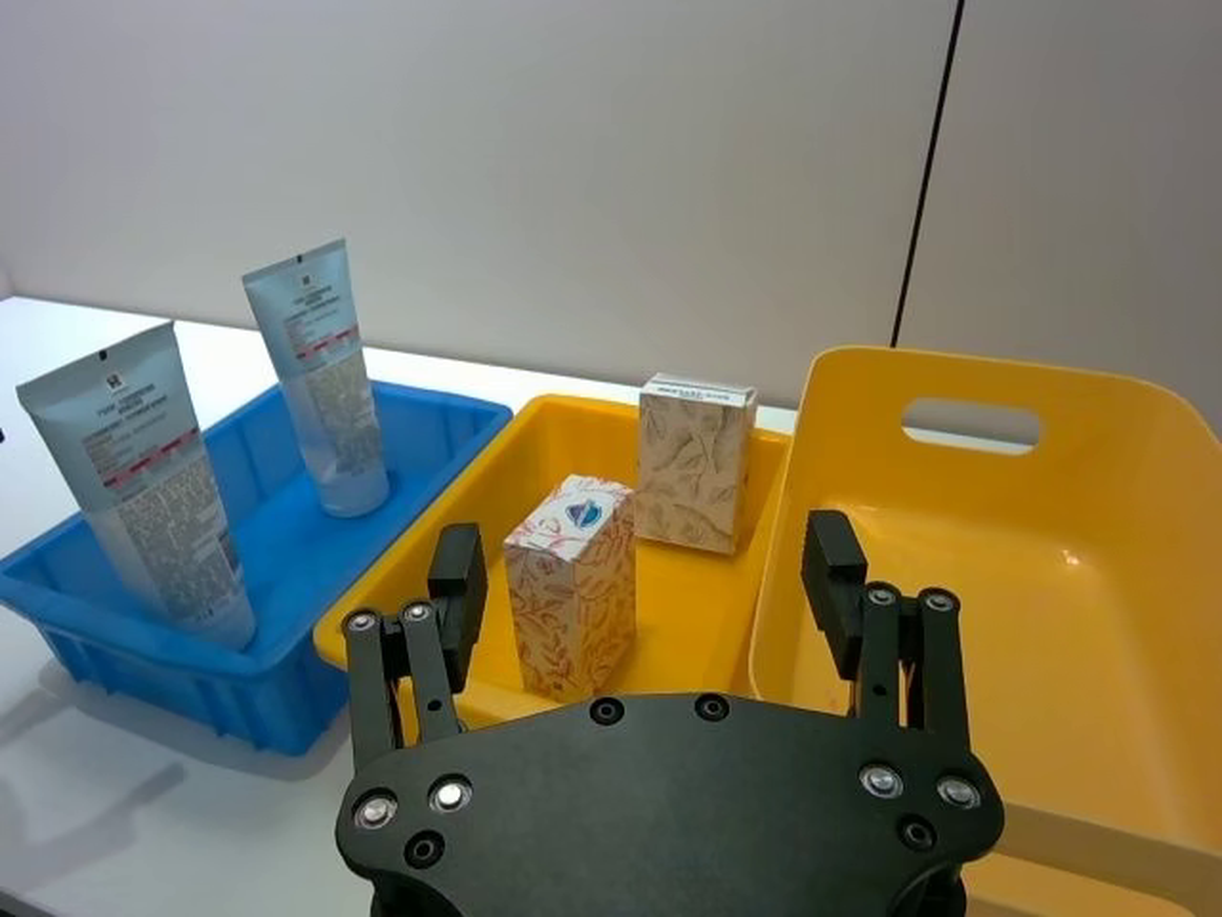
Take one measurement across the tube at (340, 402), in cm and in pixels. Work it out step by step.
Actual size ≈ 16.8 cm
Endpoints: (293, 259), (375, 508)
Apparent size = √((375 - 293)² + (508 - 259)²) = 262 px
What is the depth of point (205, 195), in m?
0.72
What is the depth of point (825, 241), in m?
0.56
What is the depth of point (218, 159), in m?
0.69
